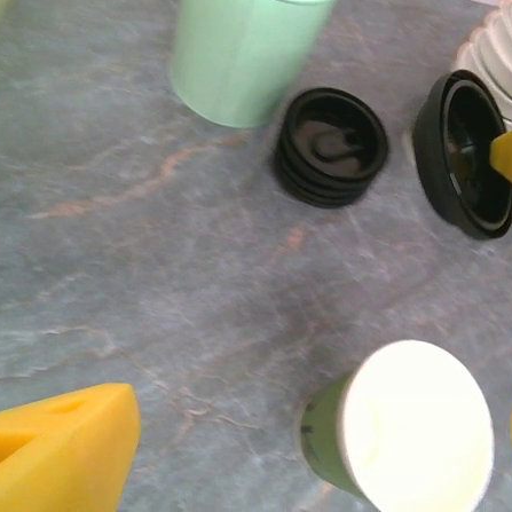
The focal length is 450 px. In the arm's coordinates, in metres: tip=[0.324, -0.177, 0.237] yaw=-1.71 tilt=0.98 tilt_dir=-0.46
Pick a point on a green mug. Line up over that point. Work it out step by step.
Green mug: pixel (250, 37)
Spot straight below the gripper: (175, 439)
Offset right in the image: about 0.001 m
Offset up in the image: about 0.244 m
Image right, in the arm's axes = (cos(yaw), sin(yaw)) = (cos(-1.71), sin(-1.71)) = (-0.139, -0.990)
Image up, in the arm's axes = (-sin(yaw), cos(yaw)) = (0.990, -0.139)
Move = offset right * image right + offset up * image up = 0.001 * (-0.139, -0.990) + 0.244 * (0.990, -0.139) = (0.241, -0.035) m
New position = tip + move = (0.324, -0.177) + (0.241, -0.035) = (0.565, -0.212) m
Distance to move = sqrt(0.241^2 + (-0.035)^2) = 0.244 m
Already lined up (within 0.02 m)? 0.244 >= 0.02, so no
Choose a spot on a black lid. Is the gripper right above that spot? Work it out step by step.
Black lid: pixel (467, 151)
Spot straight below the gripper: (175, 439)
Offset right in the image: about 0.126 m
Offset up in the image: about 0.152 m
Image right, in the arm's axes = (cos(yaw), sin(yaw)) = (cos(-1.71), sin(-1.71)) = (-0.139, -0.990)
Image up, in the arm's axes = (-sin(yaw), cos(yaw)) = (0.990, -0.139)
Move = offset right * image right + offset up * image up = 0.126 * (-0.139, -0.990) + 0.152 * (0.990, -0.139) = (0.133, -0.146) m
New position = tip + move = (0.324, -0.177) + (0.133, -0.146) = (0.457, -0.323) m
Distance to move = sqrt(0.133^2 + (-0.146)^2) = 0.197 m
Lined up (within 0.02 m)? 0.197 >= 0.02, so no
